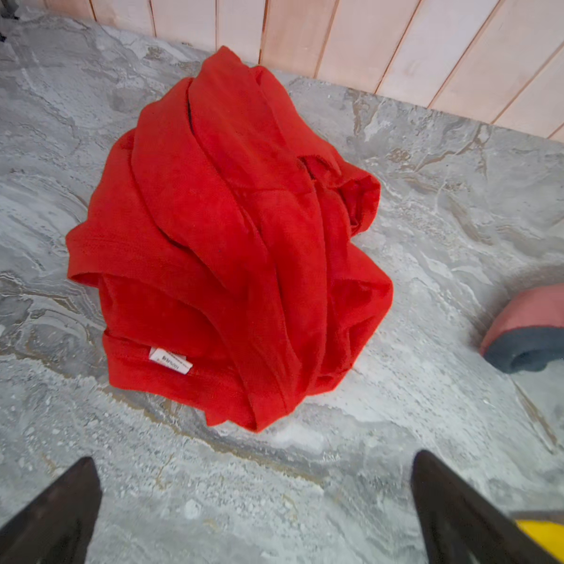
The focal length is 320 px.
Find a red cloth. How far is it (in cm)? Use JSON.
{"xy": [227, 234], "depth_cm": 18.3}
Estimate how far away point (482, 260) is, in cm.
28.2
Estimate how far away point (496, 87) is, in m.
0.330
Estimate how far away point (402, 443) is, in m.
0.225
